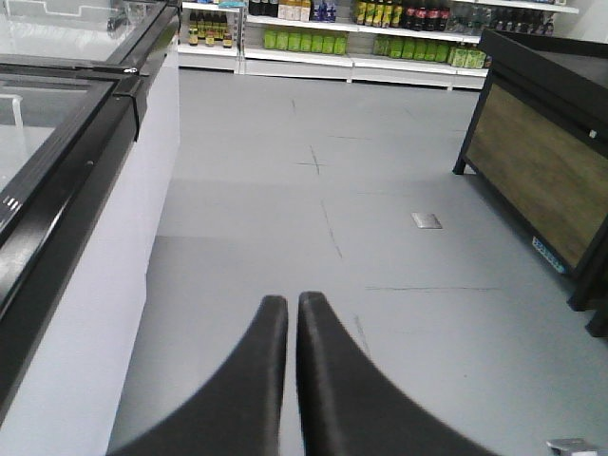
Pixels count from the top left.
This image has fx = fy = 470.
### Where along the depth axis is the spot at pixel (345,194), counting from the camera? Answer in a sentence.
The z-distance from the camera to the spot at pixel (345,194) is 2.28 m.

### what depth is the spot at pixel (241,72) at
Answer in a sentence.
Along the camera's viewing axis, the spot at pixel (241,72) is 3.78 m out.

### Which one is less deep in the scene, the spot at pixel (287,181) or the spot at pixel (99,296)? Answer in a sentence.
For the spot at pixel (287,181) versus the spot at pixel (99,296), closer to the camera is the spot at pixel (99,296).

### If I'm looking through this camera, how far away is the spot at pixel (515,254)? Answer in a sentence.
Relative to the camera, the spot at pixel (515,254) sits at a depth of 2.01 m.

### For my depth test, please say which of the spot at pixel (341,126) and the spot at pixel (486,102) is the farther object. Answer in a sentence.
Between the spot at pixel (341,126) and the spot at pixel (486,102), the one lying at greater depth is the spot at pixel (341,126).

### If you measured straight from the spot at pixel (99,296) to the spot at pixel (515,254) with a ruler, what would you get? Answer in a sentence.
The estimated distance from the spot at pixel (515,254) to the spot at pixel (99,296) is 1.81 m.

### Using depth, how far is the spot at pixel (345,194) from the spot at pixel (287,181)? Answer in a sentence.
The segment joining the spot at pixel (345,194) and the spot at pixel (287,181) has a length of 0.29 m.

